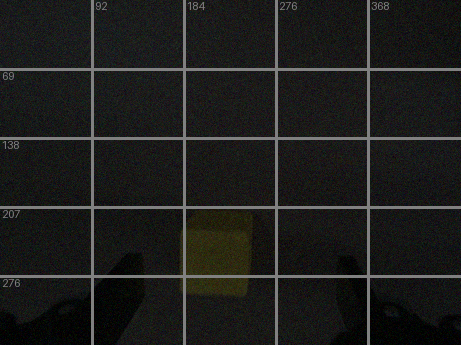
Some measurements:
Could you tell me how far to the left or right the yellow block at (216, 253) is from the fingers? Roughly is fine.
2 centimeters left.
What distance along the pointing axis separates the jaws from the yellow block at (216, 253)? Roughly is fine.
7 centimeters.
